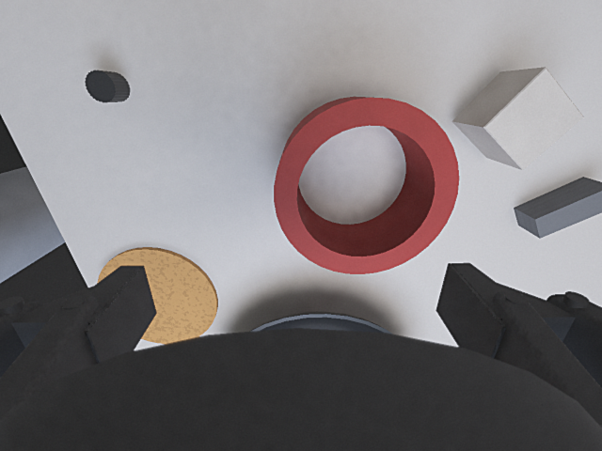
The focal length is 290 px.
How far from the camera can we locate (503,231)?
22.3 centimetres

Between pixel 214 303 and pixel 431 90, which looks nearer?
pixel 431 90

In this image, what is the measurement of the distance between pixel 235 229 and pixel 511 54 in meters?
0.21

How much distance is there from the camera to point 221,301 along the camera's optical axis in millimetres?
250

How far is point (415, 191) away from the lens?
7.32 inches

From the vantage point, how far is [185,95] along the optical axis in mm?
183

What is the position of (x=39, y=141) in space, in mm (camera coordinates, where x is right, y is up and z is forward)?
(-175, 57, 195)

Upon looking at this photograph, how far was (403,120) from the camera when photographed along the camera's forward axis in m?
0.14

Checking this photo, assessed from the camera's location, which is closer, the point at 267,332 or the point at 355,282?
the point at 267,332

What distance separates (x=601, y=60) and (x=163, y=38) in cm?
26.3

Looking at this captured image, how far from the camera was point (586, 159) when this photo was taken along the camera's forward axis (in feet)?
0.66

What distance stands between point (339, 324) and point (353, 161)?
0.14 meters

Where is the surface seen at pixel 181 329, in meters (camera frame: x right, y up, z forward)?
(-0.107, -0.093, 0.258)

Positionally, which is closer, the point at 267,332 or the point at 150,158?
the point at 267,332

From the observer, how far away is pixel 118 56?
17.4cm

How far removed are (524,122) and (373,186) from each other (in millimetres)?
90

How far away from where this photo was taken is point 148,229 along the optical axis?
0.22m
